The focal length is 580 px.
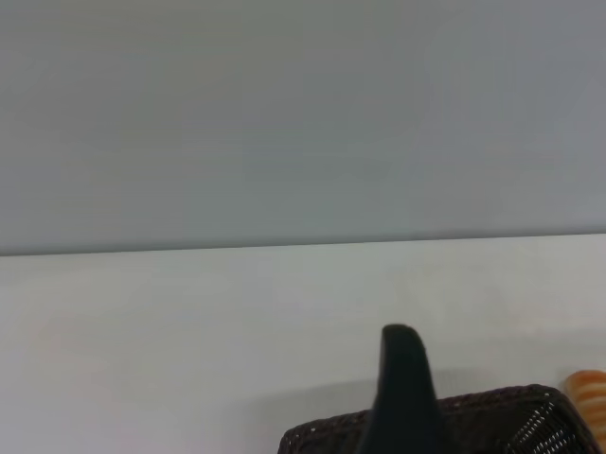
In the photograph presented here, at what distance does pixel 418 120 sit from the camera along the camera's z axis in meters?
0.64

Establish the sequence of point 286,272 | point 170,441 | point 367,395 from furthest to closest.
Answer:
point 286,272 → point 367,395 → point 170,441

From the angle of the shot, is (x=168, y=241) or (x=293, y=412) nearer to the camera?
(x=293, y=412)

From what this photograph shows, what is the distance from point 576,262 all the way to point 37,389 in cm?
70.8

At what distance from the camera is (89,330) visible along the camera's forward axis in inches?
24.78

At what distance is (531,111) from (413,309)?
0.892ft

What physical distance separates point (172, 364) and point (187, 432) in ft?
0.25

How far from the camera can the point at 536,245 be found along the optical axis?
0.84 metres

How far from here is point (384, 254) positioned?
777 mm

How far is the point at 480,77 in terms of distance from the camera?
60.1 cm

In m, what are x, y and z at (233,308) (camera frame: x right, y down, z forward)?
(-0.089, 0.088, 0.680)

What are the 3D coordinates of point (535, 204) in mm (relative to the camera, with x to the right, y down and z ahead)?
(311, -40, 805)

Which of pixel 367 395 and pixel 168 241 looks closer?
pixel 367 395

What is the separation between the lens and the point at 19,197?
0.63 meters

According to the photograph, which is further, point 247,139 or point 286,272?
point 286,272

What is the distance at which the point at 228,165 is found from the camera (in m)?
0.64

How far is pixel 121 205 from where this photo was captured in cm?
66.5

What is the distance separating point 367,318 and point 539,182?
0.29 meters

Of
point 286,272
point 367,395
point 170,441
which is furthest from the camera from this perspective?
point 286,272

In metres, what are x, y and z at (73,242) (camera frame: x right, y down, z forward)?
(-0.283, 0.010, 0.700)

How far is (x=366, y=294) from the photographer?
0.73 meters

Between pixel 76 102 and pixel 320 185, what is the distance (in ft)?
0.93

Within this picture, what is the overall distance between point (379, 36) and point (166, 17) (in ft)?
0.63
